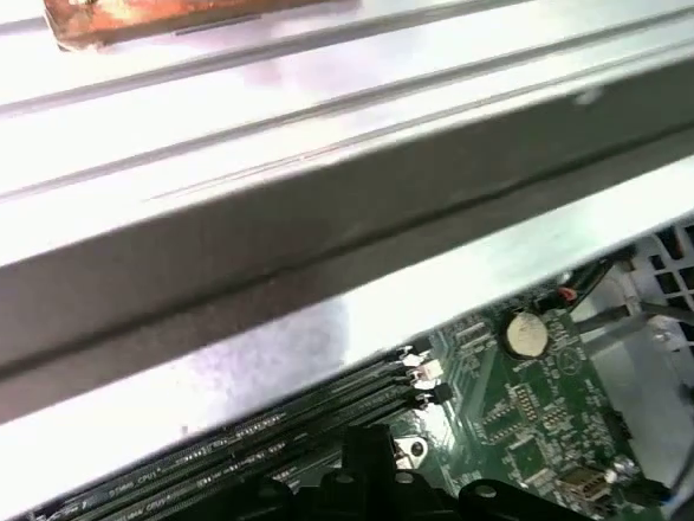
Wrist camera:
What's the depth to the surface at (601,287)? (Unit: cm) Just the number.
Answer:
25.4
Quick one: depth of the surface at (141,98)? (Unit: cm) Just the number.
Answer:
21.4
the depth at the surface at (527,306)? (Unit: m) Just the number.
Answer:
0.219
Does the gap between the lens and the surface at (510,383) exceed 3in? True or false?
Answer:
True
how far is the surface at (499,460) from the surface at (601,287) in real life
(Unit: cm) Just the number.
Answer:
11.4
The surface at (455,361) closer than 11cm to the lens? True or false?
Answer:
False
